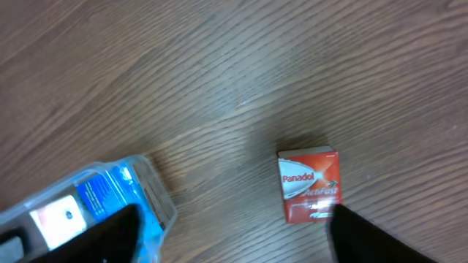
- I need to line up with the red Panadol box seen at (309, 185). How far sideways, in centimeters?
- Approximately 9.3 cm right.
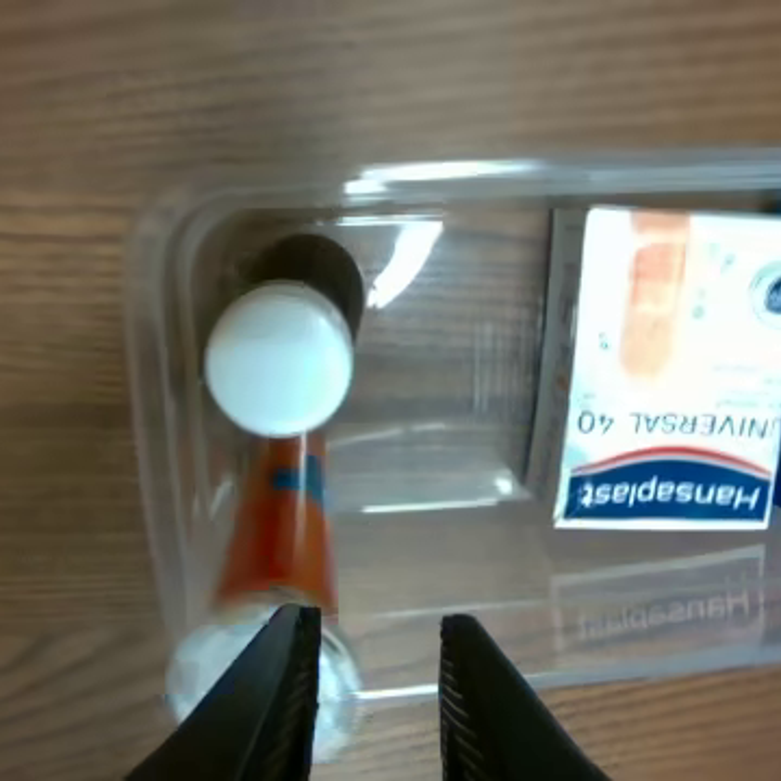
- I need to line up with the bottle seen at (276, 510). How far sideways, in centimeters?
- Approximately 2.6 cm left.
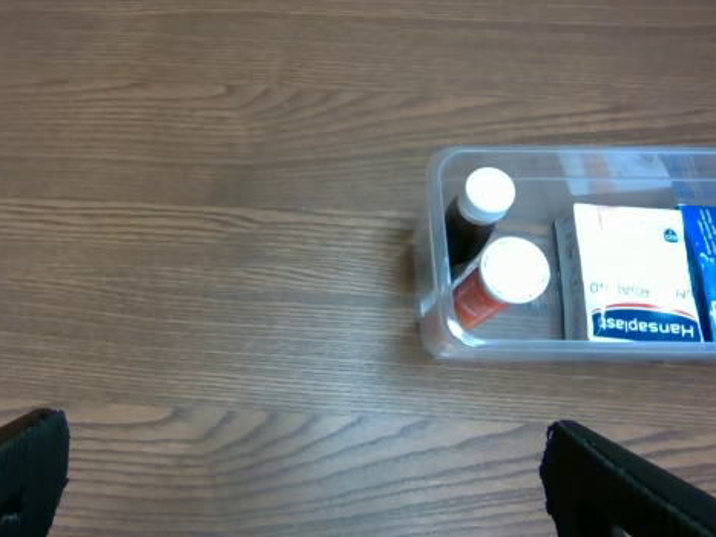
- I need to line up with the container seen at (580, 158). How far sideways, in centimeters?
- Approximately 18.2 cm right.
